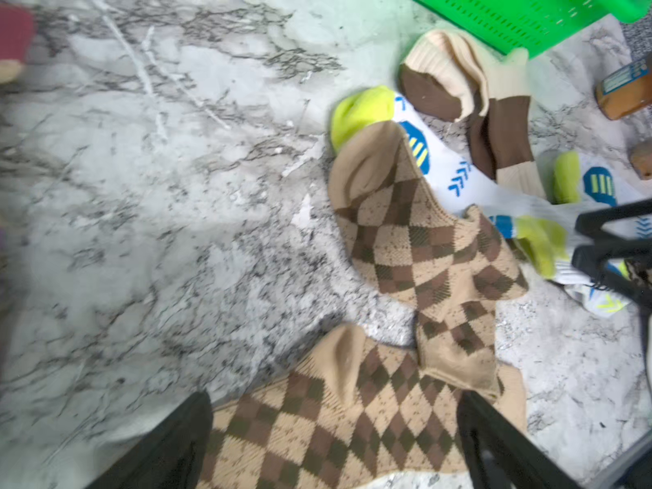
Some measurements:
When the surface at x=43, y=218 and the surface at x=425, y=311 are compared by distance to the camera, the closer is the surface at x=43, y=218.
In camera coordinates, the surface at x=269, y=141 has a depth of 7.7 in.
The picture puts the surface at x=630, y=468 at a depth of 10.3 in.
